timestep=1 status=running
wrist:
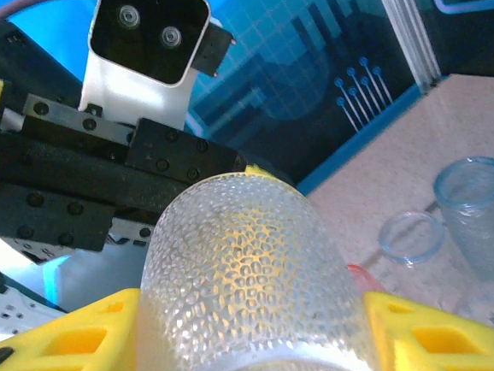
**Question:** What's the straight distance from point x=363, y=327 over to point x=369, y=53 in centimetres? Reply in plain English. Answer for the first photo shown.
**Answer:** They're about 78.4 centimetres apart.

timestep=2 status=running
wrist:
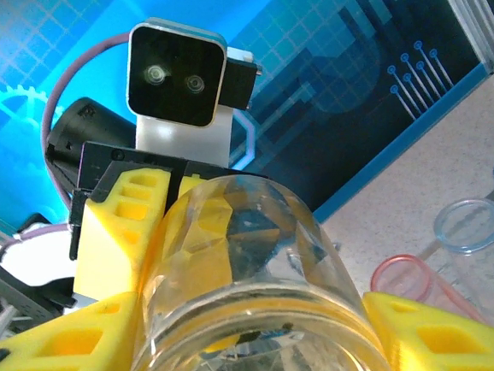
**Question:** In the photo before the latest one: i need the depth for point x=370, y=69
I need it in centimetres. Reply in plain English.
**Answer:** The camera is 75.6 centimetres from point x=370, y=69.

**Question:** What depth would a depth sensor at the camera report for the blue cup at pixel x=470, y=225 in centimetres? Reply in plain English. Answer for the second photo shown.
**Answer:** About 30.6 centimetres.

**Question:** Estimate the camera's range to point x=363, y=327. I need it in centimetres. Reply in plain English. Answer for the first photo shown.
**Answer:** It's roughly 7.4 centimetres from the lens.

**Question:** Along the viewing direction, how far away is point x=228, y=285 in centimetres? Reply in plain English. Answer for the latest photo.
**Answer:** Estimated at 7.1 centimetres.

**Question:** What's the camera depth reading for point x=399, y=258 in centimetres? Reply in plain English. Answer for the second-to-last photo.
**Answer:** Looks like 31.3 centimetres.

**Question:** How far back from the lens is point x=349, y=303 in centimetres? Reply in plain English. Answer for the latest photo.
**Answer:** 6.9 centimetres from the camera.

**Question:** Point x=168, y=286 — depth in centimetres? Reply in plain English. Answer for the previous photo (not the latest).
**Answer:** The camera is 7.7 centimetres from point x=168, y=286.

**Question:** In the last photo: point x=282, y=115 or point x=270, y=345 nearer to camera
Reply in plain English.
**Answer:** The closer one is point x=270, y=345.

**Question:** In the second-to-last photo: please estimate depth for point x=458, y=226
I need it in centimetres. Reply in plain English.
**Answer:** Estimated at 32.0 centimetres.

